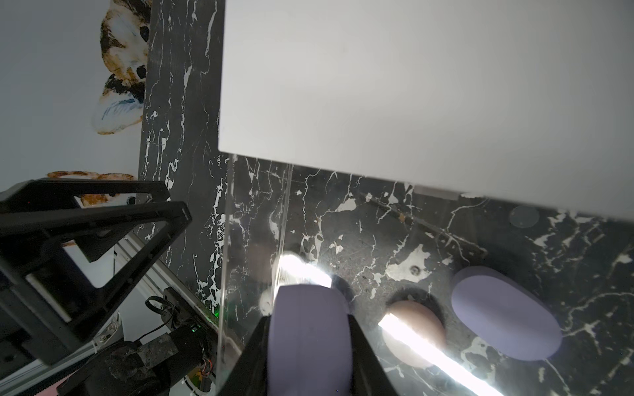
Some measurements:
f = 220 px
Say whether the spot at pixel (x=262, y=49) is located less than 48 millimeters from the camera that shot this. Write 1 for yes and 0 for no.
0
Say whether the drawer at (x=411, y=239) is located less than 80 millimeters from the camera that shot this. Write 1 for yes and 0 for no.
0
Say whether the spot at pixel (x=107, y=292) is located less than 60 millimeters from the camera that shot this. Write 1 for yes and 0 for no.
0
